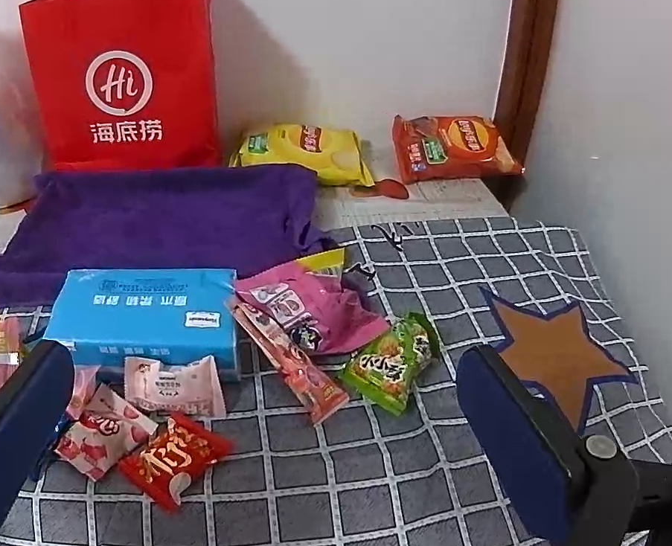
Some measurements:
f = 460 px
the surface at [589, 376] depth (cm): 37.7
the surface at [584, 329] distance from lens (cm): 43.2
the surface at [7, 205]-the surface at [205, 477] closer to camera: surface at [205, 477]
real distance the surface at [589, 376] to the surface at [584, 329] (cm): 7.0
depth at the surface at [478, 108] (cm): 70.4
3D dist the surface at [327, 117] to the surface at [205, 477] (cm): 53.6
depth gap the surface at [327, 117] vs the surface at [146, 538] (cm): 41.1
